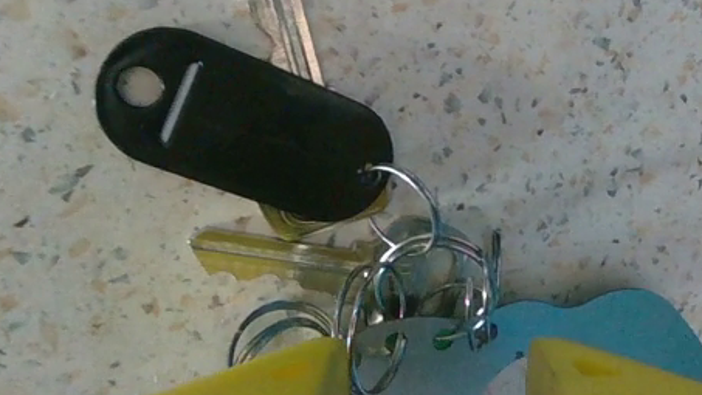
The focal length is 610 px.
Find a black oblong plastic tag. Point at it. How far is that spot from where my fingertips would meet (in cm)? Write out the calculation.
Where the fingertips would meet: pixel (437, 367), depth: about 9.3 cm
Black oblong plastic tag: pixel (242, 127), depth: about 9.5 cm
Ahead = object depth - fingertip depth = 9.5 - 9.3 = 0.2 cm
Right of the fingertips: about -3.1 cm
Down from the fingertips: about -3.7 cm
Distance = sqrt(ahead^2 + right^2 + down^2) = sqrt(0.2^2 + (-3.1)^2 + (-3.7)^2) = 4.8 cm
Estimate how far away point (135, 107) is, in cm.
9.1
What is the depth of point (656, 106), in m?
0.135
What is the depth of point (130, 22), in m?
0.091
